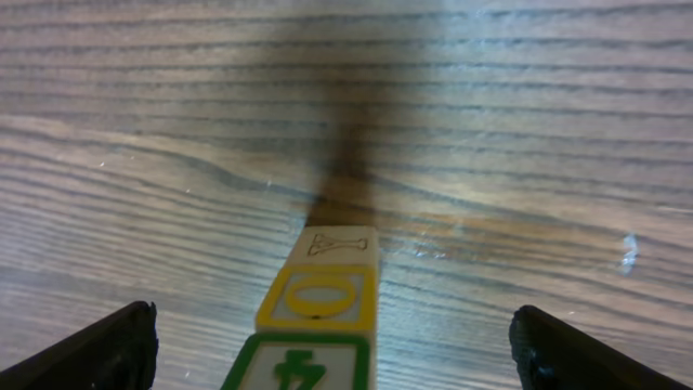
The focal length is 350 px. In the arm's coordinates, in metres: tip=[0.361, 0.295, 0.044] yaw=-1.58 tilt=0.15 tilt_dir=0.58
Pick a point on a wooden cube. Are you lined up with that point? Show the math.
Wooden cube: pixel (285, 361)
Spot straight below the gripper: (353, 243)
Offset right in the picture ≈ -0.010 m
Offset up in the picture ≈ 0.005 m (measured in the arm's xy plane; from this camera angle, the point appears below the landing spot)
Picture right, in the arm's axes = (cos(yaw), sin(yaw)) = (cos(-1.58), sin(-1.58)) = (-0.009, -1.000)
Picture up, in the arm's axes = (-sin(yaw), cos(yaw)) = (1.000, -0.009)
Move = offset right × picture right + offset up × picture up = -0.010 × (-0.009, -1.000) + 0.005 × (1.000, -0.009) = (0.005, 0.010) m
Target = tip + move = (0.361, 0.295) + (0.005, 0.010) = (0.366, 0.305) m
Length of the move = √(0.005² + 0.010²) = 0.011 m
Lined up (within 0.02 m)? 0.011 < 0.02, so yes
